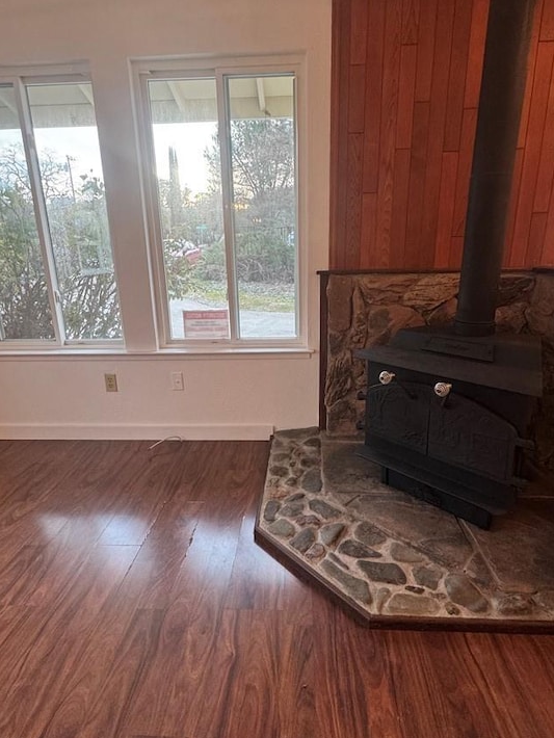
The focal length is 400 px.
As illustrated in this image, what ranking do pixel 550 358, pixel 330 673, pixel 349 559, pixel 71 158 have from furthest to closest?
pixel 71 158
pixel 550 358
pixel 349 559
pixel 330 673

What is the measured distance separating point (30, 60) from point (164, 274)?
1275 millimetres

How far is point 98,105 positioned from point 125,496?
6.76ft

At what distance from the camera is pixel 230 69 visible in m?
2.04

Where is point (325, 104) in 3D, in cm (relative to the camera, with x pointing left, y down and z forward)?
(-25, -135, 197)

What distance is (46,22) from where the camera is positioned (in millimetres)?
1987

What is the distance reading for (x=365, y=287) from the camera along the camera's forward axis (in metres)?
2.13

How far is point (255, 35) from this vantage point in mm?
1933

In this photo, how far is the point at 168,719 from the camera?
1108 mm

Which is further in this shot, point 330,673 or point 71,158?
point 71,158

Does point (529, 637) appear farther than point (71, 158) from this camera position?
No

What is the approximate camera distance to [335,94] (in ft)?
6.39

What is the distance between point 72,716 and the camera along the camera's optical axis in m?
1.12

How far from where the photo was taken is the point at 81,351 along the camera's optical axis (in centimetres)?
249

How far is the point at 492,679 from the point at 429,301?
1.57 metres

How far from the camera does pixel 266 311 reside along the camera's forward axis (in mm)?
2410

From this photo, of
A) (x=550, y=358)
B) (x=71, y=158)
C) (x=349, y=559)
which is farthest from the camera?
(x=71, y=158)

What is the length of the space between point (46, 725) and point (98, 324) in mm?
1948

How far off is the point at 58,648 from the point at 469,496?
155cm

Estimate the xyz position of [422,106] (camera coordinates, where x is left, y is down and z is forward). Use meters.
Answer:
(-0.72, -1.31, 1.92)

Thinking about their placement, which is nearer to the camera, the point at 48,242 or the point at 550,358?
the point at 550,358

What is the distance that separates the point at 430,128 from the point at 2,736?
2.78m

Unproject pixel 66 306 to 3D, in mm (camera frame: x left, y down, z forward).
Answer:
(1335, -404, 2509)
